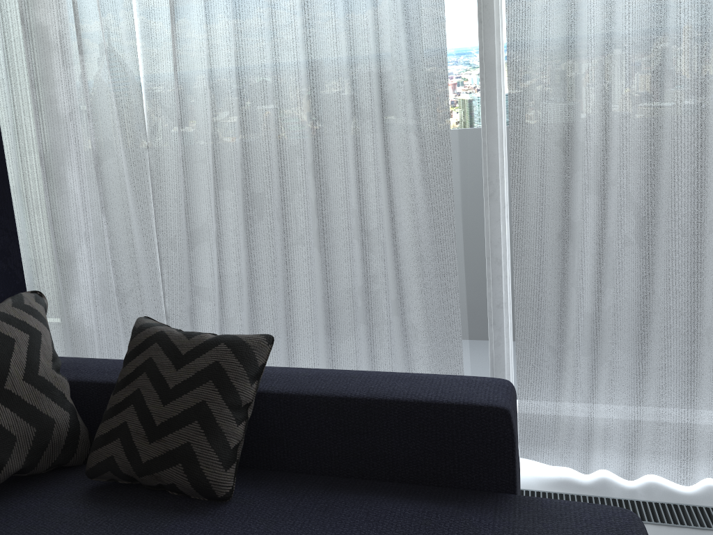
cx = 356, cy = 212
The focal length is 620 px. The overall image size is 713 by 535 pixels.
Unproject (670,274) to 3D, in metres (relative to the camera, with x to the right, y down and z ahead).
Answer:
(0.93, 0.18, 1.83)

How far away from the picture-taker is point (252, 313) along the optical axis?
7.25 feet

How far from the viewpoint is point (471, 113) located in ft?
6.71

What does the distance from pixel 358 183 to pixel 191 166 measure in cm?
61

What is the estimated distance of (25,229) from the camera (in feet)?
8.04

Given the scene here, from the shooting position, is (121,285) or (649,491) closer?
(649,491)

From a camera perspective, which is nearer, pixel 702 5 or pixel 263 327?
pixel 702 5

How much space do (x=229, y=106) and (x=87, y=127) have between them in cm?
59

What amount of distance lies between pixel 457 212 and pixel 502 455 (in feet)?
2.95

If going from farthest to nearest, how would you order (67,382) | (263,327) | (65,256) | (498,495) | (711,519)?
1. (65,256)
2. (263,327)
3. (711,519)
4. (67,382)
5. (498,495)

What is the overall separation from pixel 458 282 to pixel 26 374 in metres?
1.27

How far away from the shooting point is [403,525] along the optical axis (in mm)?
1260

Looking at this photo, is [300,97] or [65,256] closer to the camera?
[300,97]

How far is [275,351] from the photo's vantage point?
7.44 feet

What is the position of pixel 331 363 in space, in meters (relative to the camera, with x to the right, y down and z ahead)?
(-0.09, 0.53, 2.15)

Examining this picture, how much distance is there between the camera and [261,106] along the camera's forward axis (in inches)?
84.3

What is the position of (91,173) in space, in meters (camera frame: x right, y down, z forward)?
(-1.02, -0.15, 2.37)

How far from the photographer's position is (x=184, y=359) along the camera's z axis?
1507mm

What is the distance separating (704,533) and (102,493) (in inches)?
61.6

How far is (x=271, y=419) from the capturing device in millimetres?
1540

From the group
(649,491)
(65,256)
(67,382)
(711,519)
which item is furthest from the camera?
(65,256)

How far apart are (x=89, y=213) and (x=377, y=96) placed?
1219 mm

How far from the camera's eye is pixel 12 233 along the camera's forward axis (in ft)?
7.94
